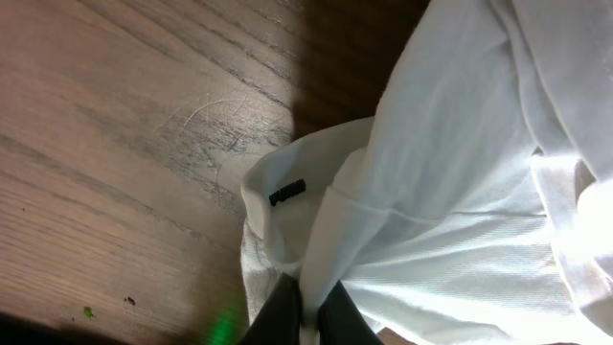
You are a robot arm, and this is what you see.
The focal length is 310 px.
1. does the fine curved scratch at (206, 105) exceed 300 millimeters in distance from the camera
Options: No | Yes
No
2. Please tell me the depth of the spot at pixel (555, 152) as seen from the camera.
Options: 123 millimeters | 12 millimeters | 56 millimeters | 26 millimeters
123 millimeters
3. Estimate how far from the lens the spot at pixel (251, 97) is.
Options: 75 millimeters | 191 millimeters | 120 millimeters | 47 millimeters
120 millimeters
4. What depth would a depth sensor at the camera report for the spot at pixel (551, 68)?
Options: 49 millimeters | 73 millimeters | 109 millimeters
109 millimeters
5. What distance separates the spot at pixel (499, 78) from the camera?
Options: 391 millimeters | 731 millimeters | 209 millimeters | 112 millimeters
112 millimeters
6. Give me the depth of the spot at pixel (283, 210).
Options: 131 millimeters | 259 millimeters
131 millimeters
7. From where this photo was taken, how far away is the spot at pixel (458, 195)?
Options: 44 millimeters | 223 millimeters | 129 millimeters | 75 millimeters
129 millimeters
